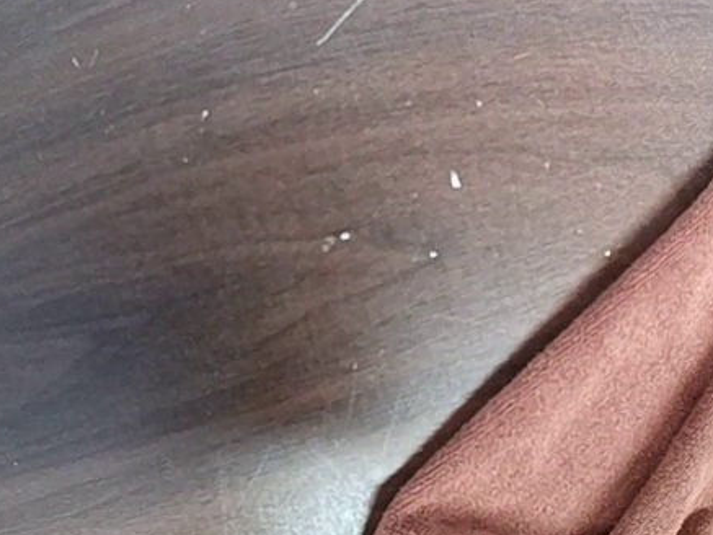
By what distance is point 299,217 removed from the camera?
5.79 inches

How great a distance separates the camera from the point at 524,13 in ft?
0.50

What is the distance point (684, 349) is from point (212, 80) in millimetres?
167

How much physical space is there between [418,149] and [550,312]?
6.0 centimetres

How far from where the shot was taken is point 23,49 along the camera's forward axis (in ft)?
0.46

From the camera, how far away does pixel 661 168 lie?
0.16 m

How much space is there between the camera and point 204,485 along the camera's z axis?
5.73 inches

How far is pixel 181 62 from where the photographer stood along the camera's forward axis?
14.4 cm

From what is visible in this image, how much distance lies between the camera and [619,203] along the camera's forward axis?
15.5cm

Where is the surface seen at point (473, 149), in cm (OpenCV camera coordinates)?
(3.3, -3.3, 15.1)

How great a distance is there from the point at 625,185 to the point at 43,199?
17.4 centimetres

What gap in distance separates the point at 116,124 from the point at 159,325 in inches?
2.31

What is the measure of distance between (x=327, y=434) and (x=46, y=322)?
0.09 meters

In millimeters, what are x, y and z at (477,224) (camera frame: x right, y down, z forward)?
(34, -12, 151)

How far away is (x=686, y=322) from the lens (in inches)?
6.16

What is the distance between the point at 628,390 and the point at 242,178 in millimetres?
132

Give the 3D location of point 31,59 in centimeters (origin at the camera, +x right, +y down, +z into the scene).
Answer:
(-9.7, -6.6, 14.0)

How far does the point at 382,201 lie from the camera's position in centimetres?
14.9
